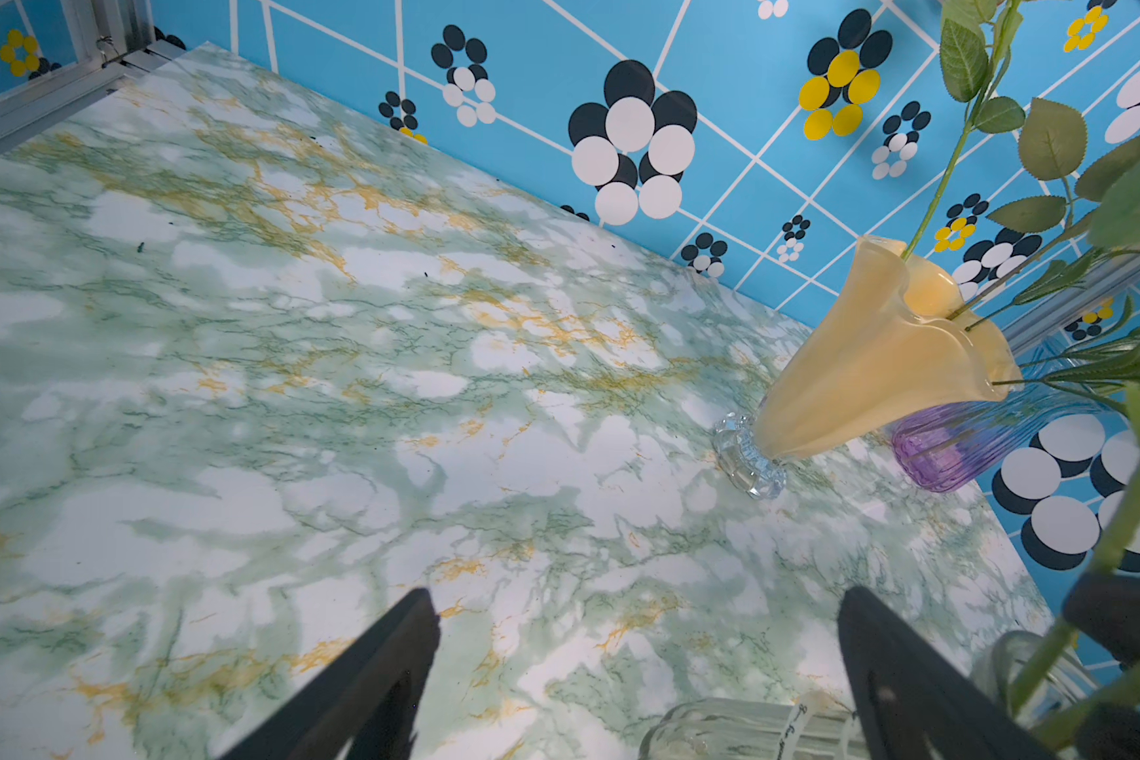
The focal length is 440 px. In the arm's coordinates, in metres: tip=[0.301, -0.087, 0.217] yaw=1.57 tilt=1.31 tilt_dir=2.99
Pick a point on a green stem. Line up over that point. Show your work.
Green stem: pixel (1113, 695)
Going straight down, the gripper lands at: (423, 743)
Gap right in the image ≈ 0.097 m
Gap up in the image ≈ -0.013 m, after correcting for the viewing angle (in raw pixels, the point is above the landing spot)
Image right, in the arm's axes = (cos(yaw), sin(yaw)) = (cos(1.57), sin(1.57)) = (0.001, 1.000)
Image up, in the arm's axes = (-sin(yaw), cos(yaw)) = (-1.000, 0.001)
Move = gap right * image right + gap up * image up = 0.097 * (0.001, 1.000) + (-0.013) * (-1.000, 0.001) = (0.013, 0.097) m
Goal = tip + move = (0.301, -0.087) + (0.013, 0.097) = (0.314, 0.010) m
Length of the move = sqrt(0.013^2 + 0.097^2) = 0.098 m
Lined up before moving (within 0.02 m)? 0.098 >= 0.02, so no
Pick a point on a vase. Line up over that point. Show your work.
Vase: pixel (886, 360)
Going straight down, the gripper lands at: (423, 743)
Gap right in the image ≈ 0.211 m
Gap up in the image ≈ 0.189 m
Image right, in the arm's axes = (cos(yaw), sin(yaw)) = (cos(1.57), sin(1.57)) = (0.001, 1.000)
Image up, in the arm's axes = (-sin(yaw), cos(yaw)) = (-1.000, 0.001)
Move = gap right * image right + gap up * image up = 0.211 * (0.001, 1.000) + 0.189 * (-1.000, 0.001) = (-0.189, 0.211) m
Goal = tip + move = (0.301, -0.087) + (-0.189, 0.211) = (0.112, 0.124) m
Length of the move = sqrt((-0.189)^2 + 0.211^2) = 0.283 m
Lined up before moving (within 0.02 m)? 0.283 >= 0.02, so no
